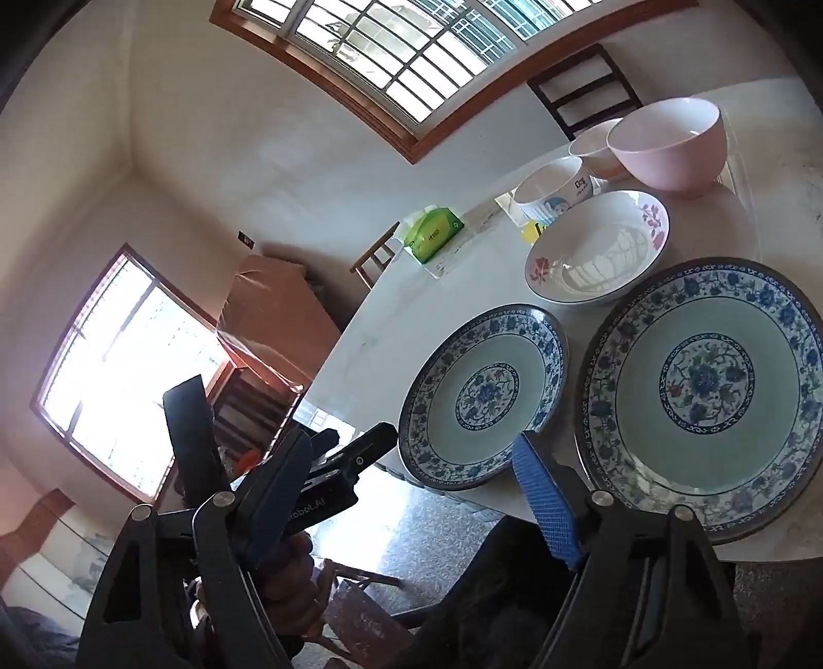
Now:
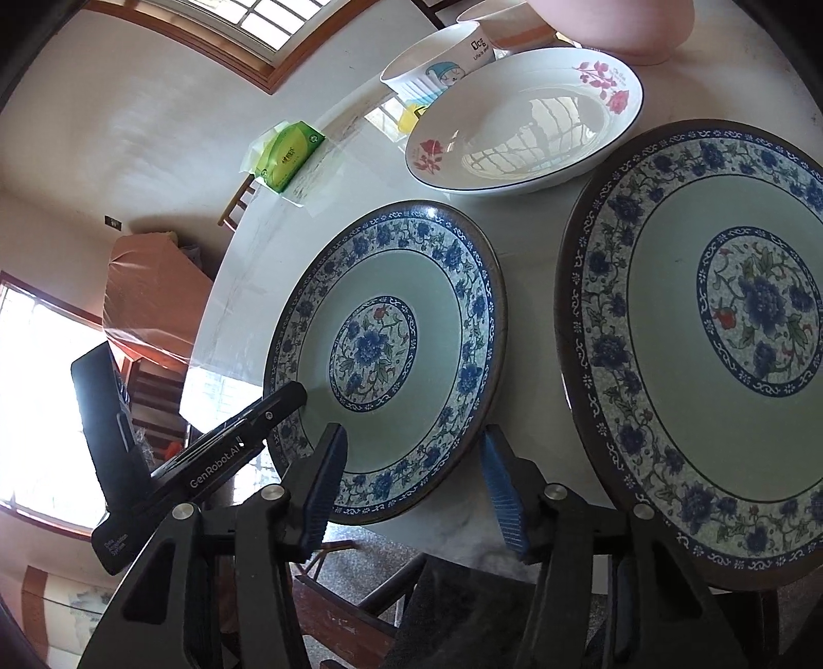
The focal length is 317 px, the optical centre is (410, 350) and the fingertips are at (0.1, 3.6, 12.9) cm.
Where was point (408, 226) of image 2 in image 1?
[527, 322]
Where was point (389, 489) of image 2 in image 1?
[478, 472]
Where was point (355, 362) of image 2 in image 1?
[476, 400]
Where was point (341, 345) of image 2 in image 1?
[469, 388]
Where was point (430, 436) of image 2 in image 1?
[510, 446]
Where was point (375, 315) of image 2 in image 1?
[495, 374]
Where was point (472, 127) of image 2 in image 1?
[569, 251]
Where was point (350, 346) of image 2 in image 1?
[474, 390]
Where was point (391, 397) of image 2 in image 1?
[494, 423]
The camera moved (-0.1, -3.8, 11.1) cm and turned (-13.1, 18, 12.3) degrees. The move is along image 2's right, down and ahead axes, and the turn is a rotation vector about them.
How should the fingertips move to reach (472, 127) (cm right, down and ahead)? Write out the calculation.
Same point in image 1: (569, 251)
Lens distortion: too large to triangulate
Depth ≈ 18.7 cm
Right of the camera ≈ 4.5 cm
Down from the camera ≈ -16.3 cm
Offset = (right, down, depth) - fingertips = (4.5, -16.3, 18.7) - (0.1, 3.6, 12.9) = (4.4, -19.9, 5.8) cm
Between the fingers? no
